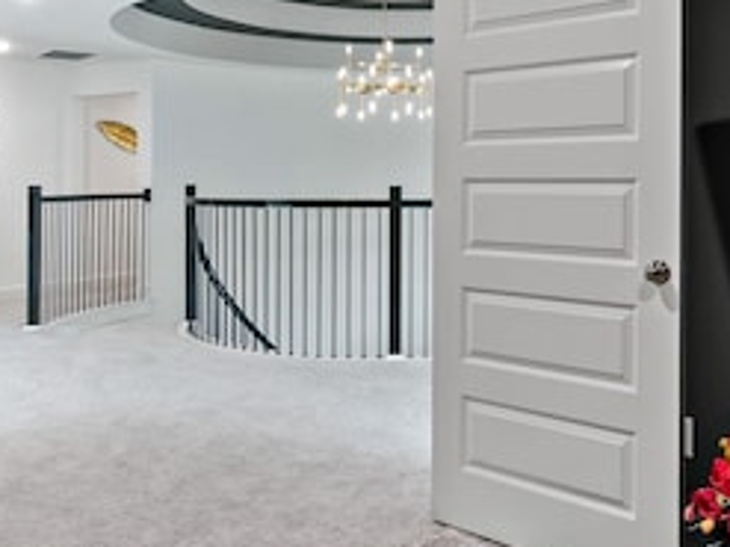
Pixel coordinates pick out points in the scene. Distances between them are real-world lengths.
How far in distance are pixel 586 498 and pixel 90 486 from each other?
190 centimetres

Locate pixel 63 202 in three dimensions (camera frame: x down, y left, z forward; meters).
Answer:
(-0.64, 2.49, 7.56)

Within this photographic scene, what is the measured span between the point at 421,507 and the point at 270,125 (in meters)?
6.58

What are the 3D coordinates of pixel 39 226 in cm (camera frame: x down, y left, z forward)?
(-39, 236, 667)

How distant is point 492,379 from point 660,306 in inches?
25.3

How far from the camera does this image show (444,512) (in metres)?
2.94

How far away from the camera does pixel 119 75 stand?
9.09 meters

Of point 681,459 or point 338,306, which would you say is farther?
point 338,306

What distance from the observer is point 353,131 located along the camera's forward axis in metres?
9.41

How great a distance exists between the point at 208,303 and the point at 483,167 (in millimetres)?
4699

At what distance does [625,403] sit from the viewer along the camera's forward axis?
2409 millimetres

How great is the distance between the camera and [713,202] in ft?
8.08

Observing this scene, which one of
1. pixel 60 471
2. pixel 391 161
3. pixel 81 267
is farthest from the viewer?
pixel 391 161

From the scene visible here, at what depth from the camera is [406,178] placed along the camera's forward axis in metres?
9.62

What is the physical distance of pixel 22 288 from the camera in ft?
29.9

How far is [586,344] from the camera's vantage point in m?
2.48

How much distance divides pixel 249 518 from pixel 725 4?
7.43ft

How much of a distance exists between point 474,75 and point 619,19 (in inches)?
20.9

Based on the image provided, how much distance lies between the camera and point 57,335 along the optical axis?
21.1 feet

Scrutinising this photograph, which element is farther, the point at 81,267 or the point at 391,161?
the point at 391,161

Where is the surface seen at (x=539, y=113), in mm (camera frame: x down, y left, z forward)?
(-484, -532, 2510)

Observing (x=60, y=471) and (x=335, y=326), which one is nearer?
(x=60, y=471)

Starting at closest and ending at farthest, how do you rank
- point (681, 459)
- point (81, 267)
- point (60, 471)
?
point (681, 459)
point (60, 471)
point (81, 267)
